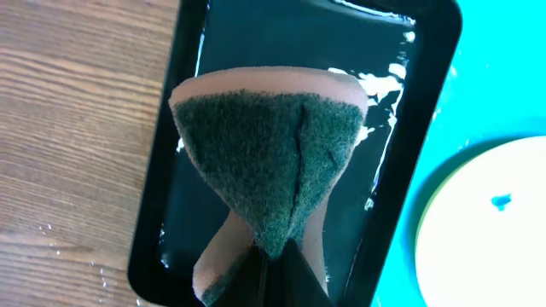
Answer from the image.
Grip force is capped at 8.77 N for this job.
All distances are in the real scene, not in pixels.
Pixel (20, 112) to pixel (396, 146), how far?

0.320 meters

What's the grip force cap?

8.77 N

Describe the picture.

A dark gripper pinches a green and pinkish-beige sponge over a wet black tray, with a wood-grain surface on the left and a round white object on turquoise to the right.

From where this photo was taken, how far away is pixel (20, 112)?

0.237 meters

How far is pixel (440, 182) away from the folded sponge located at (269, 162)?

0.214 meters

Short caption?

Gripper pinching a two-tone sponge

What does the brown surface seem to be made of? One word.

Wood

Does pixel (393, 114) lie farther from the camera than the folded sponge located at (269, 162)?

Yes

